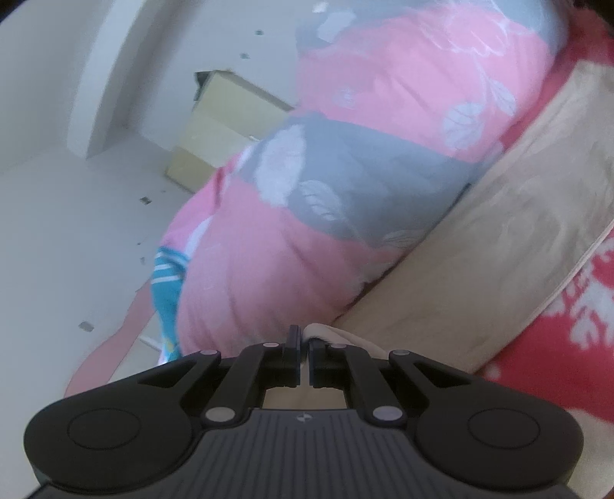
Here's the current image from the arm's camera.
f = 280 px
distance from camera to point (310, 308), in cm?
39.6 cm
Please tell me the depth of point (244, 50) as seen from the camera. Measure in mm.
1909 mm
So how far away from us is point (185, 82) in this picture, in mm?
2095 mm
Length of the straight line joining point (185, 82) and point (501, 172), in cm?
273.6 cm
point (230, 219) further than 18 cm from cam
yes
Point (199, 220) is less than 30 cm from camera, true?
no
